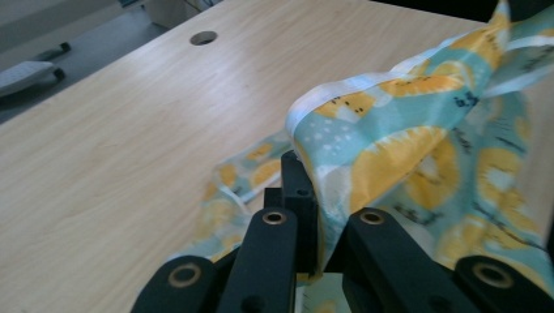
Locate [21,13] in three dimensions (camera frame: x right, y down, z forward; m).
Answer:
(-0.950, -0.533, 1.050)

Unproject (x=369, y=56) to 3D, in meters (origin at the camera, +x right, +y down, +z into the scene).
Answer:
(0.133, -0.145, 0.408)

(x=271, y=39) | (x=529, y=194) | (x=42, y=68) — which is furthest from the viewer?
(x=42, y=68)

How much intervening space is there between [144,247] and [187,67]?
291mm

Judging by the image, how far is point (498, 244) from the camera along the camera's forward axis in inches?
7.77

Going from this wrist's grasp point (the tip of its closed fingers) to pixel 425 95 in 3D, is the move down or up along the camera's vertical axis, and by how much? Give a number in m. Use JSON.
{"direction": "up", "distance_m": 0.028}

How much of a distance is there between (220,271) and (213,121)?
0.308 m

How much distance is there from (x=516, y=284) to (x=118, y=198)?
32.3 cm

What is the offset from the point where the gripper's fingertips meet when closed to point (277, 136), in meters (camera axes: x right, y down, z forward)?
(-0.009, -0.030, 0.199)

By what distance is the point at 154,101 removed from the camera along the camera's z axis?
0.397 metres

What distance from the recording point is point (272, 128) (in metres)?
0.336

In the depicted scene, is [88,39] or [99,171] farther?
[88,39]

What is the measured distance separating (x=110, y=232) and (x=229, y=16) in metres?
0.444

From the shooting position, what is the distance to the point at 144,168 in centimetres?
31.8

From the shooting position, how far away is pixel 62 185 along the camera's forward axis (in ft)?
1.037

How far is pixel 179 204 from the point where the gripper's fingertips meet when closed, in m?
0.205

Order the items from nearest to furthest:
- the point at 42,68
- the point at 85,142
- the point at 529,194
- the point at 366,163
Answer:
the point at 366,163
the point at 529,194
the point at 85,142
the point at 42,68

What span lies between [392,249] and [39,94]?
1.948 metres

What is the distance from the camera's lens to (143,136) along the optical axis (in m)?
0.353

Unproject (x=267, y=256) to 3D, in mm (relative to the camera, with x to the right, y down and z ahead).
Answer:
(-2, 21, 60)

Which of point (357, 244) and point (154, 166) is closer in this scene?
point (357, 244)

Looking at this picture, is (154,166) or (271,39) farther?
(271,39)

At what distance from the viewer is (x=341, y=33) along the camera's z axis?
1.498ft

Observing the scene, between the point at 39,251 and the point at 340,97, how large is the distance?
12.60 inches

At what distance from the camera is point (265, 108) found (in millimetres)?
360

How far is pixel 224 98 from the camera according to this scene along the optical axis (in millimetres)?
383

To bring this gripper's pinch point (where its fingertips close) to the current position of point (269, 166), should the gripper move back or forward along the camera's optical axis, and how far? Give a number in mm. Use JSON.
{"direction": "forward", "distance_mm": 174}
